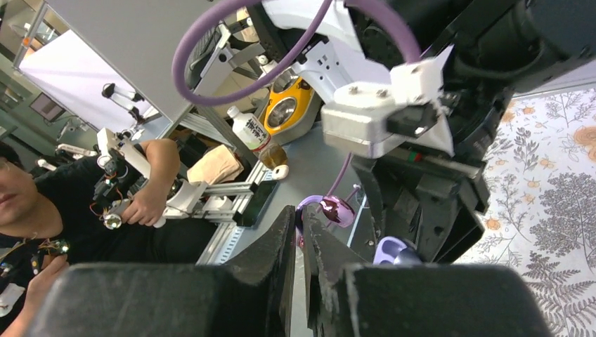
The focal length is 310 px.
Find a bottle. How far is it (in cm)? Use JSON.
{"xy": [249, 130], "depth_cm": 83.3}
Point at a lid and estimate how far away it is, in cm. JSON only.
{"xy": [232, 111], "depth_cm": 81.8}
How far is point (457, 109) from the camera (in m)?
0.214
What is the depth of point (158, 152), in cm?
92.2
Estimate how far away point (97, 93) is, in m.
2.791
